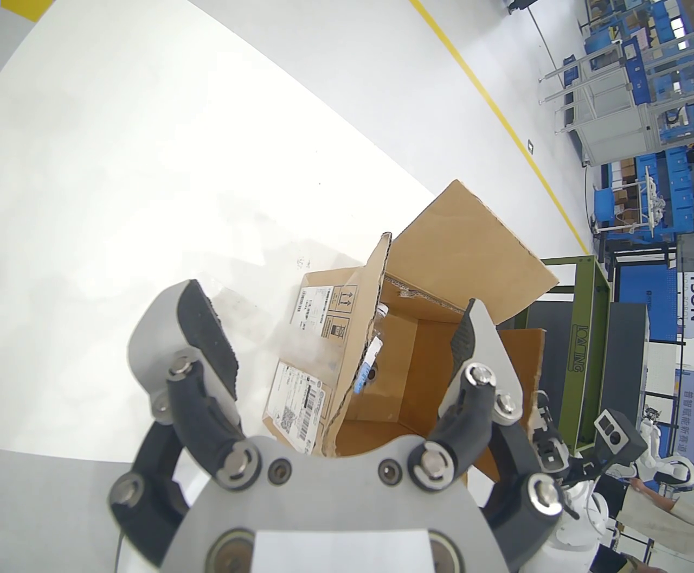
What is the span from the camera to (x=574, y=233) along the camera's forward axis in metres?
3.42

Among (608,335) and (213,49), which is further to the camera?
(608,335)

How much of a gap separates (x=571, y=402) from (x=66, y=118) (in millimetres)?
1308

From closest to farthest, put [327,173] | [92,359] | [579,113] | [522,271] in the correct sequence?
[92,359]
[522,271]
[327,173]
[579,113]

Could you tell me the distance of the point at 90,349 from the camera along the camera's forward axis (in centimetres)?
27.5

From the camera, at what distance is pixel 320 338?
31.8 cm

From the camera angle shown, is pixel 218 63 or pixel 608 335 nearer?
pixel 218 63

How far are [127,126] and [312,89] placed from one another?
3.638 feet

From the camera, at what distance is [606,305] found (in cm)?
102.5

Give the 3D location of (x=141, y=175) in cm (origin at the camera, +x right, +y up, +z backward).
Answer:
(-23.8, 13.8, -30.1)

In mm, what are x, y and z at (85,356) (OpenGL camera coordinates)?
(-282, -75, -272)

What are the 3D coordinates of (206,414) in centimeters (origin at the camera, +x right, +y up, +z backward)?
(-3.7, -3.5, -7.1)

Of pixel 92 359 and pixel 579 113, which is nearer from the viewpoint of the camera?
pixel 92 359

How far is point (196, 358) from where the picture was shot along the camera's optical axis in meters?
0.08

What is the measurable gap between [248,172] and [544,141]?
3676 millimetres

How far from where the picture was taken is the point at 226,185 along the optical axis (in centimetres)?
35.7

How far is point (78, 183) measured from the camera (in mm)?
267

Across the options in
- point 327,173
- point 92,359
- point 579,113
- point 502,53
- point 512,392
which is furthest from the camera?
point 579,113

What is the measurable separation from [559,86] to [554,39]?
2.439ft

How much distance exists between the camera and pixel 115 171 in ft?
0.94

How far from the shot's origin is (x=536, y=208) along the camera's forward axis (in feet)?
8.49

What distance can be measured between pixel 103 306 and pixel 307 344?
0.24 m

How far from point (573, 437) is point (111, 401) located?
1158 millimetres
